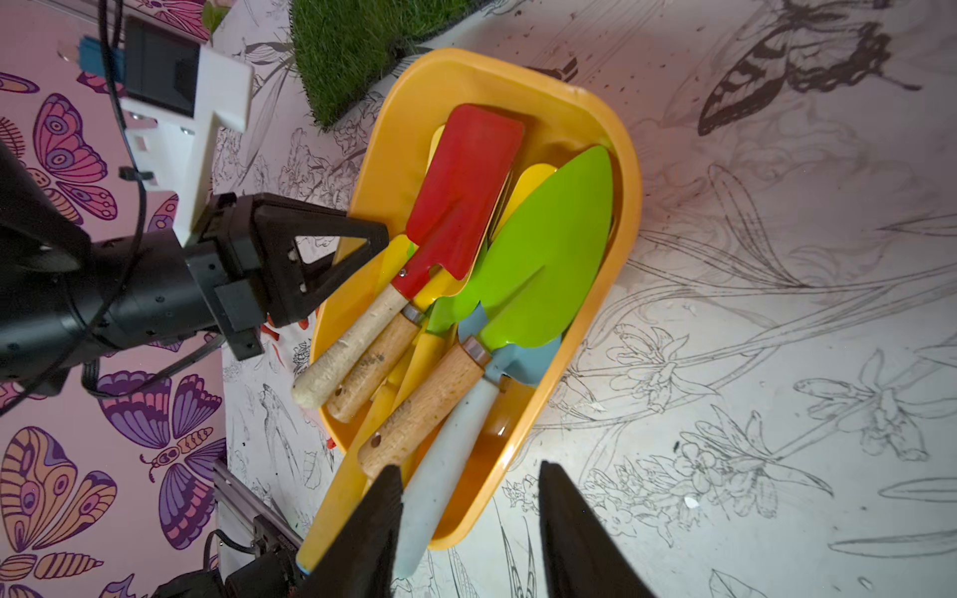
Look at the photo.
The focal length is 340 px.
the shovel at (530, 283) depth along approach from the gripper tips - 0.091 metres
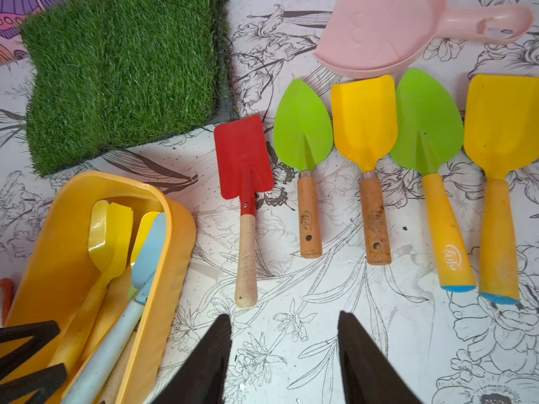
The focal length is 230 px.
the yellow shovel at (511, 104) depth along approach from the gripper tips - 0.176 metres
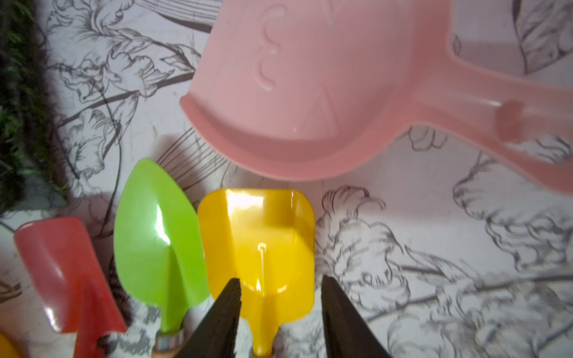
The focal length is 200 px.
the red shovel at (54, 246) depth along approach from the gripper tips - 0.044 metres
